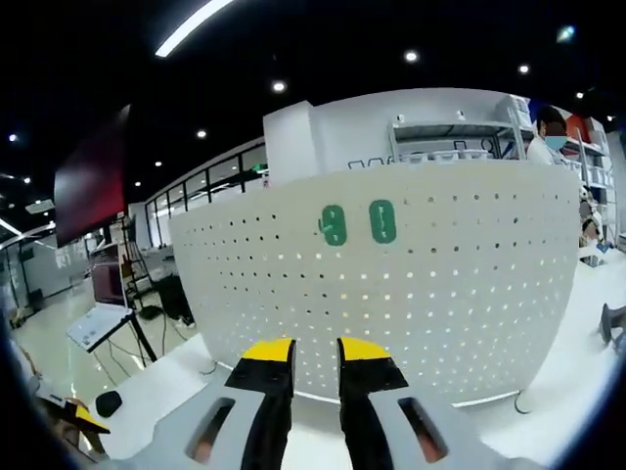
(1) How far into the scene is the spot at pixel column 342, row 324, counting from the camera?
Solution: approximately 0.247m
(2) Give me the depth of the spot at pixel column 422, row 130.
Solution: approximately 1.732m
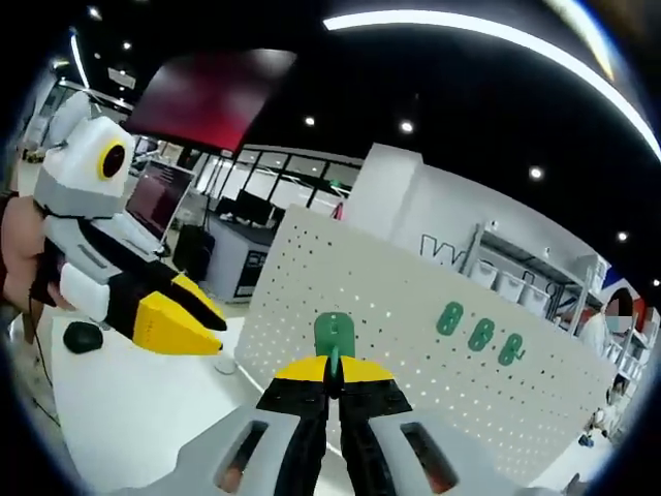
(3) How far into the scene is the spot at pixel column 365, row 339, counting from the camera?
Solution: approximately 0.292m
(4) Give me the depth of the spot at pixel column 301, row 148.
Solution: approximately 4.210m
